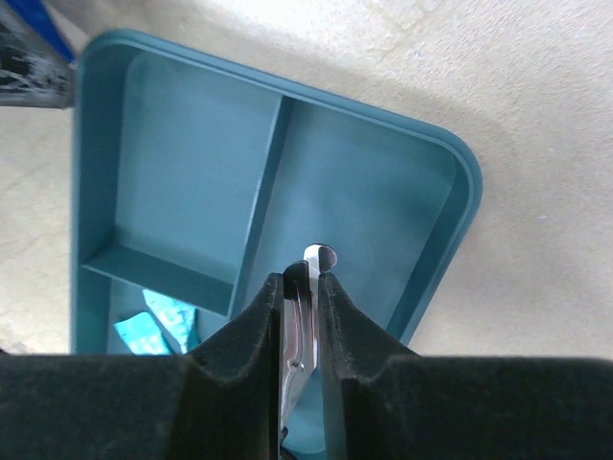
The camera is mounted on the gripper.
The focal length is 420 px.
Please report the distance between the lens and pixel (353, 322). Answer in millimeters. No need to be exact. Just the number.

96

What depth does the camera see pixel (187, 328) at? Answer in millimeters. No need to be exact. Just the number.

222

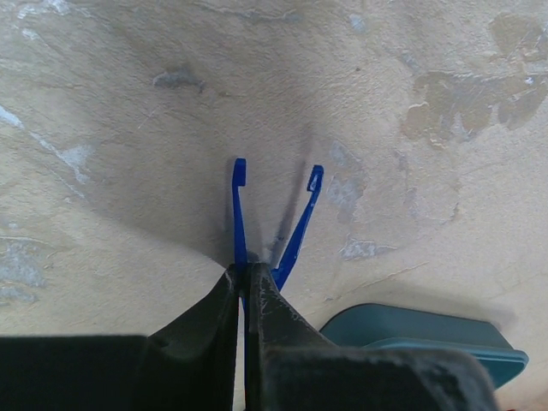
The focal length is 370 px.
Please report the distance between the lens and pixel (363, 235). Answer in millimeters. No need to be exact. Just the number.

160

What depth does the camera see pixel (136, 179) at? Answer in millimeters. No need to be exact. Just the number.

115

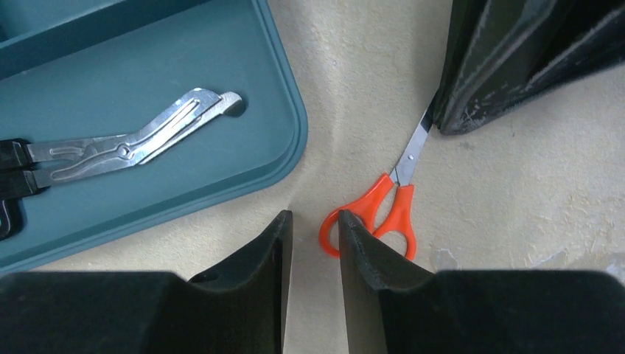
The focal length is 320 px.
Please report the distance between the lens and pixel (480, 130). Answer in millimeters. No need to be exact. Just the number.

147

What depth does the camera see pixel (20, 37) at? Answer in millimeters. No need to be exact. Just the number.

110

